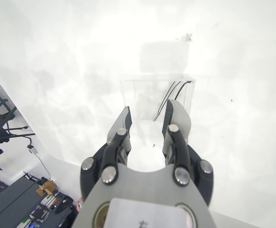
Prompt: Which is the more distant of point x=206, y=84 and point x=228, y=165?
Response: point x=228, y=165

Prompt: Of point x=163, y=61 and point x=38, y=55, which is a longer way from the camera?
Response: point x=38, y=55

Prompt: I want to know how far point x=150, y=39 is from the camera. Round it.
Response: around 13 centimetres

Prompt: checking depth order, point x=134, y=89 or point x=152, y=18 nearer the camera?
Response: point x=152, y=18

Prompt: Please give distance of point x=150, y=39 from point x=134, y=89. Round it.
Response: around 8 centimetres

